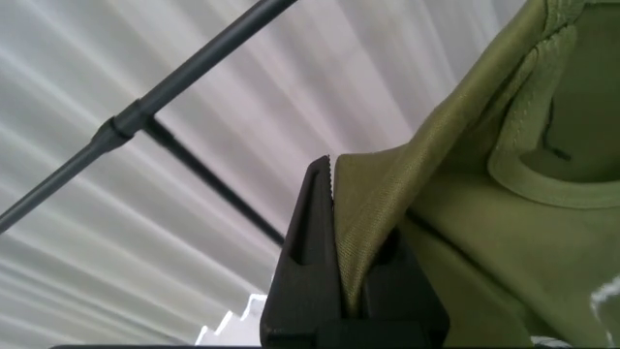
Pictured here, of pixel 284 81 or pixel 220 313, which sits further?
pixel 220 313

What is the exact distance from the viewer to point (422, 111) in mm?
1166

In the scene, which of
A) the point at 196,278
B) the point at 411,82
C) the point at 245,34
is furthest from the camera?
the point at 196,278

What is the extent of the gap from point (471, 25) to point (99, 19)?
3.608 ft

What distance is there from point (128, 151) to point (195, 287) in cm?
73.5

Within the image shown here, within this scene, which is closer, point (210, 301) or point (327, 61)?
point (327, 61)

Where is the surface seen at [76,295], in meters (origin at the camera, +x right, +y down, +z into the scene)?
(-0.971, 0.505, 1.299)

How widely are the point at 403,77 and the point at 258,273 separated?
107.7cm

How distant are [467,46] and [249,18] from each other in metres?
1.00

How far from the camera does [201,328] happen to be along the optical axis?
162.5cm

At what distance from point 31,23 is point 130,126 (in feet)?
2.27

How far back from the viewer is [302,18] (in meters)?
0.92

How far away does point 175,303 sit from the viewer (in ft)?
4.84

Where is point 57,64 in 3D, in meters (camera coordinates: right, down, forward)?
(-0.678, -0.296, 0.842)

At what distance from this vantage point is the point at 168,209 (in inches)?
47.07

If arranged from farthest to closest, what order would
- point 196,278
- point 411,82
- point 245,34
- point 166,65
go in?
point 196,278
point 411,82
point 166,65
point 245,34

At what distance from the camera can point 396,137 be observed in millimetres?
1211

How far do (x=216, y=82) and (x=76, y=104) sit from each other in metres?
0.40

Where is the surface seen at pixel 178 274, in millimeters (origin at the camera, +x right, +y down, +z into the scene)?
(-571, 442, 1378)

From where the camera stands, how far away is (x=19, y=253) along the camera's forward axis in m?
1.14

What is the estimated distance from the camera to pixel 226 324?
1.62m

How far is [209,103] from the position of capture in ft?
3.33

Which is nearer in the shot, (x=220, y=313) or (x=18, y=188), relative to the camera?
(x=18, y=188)
